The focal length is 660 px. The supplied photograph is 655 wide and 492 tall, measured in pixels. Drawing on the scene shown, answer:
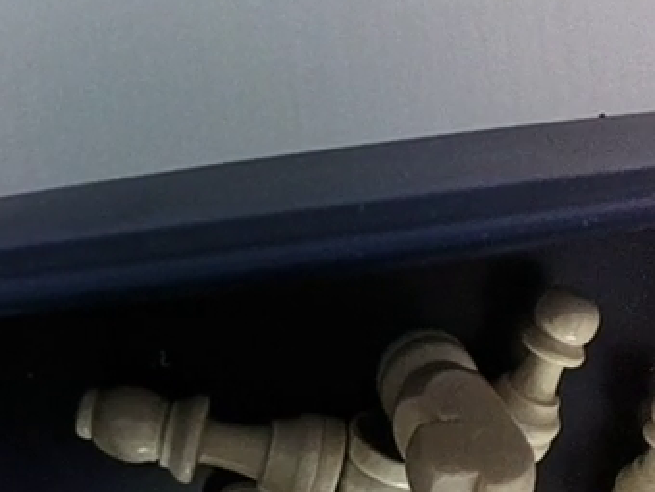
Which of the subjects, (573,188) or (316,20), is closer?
(573,188)

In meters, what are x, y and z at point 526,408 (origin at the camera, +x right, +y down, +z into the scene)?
(0.032, 0.025, 0.100)

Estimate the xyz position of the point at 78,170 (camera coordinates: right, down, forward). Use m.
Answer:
(-0.039, -0.012, 0.099)

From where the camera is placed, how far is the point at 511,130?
0.329 feet

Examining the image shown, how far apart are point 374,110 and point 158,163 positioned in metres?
0.04

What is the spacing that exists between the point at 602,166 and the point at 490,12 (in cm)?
5.8

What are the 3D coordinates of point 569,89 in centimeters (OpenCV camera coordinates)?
(4.1, -2.6, 10.5)

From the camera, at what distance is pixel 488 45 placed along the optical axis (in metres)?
0.10

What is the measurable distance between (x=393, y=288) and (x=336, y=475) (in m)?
0.03

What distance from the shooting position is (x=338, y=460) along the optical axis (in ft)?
0.32

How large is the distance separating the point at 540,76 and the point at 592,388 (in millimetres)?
57

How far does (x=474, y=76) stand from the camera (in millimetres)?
103

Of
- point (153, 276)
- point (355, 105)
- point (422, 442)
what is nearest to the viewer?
point (153, 276)

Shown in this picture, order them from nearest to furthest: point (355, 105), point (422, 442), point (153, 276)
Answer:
point (153, 276)
point (422, 442)
point (355, 105)

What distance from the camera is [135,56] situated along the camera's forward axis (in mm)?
97

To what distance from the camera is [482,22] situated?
101 millimetres

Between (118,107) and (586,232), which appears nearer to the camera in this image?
(586,232)

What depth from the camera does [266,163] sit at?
93 millimetres

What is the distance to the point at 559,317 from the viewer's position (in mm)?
97

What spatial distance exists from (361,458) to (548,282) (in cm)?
4.3

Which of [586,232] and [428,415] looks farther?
[428,415]

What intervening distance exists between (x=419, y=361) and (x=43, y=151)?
0.07 metres

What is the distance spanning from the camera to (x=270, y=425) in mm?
104
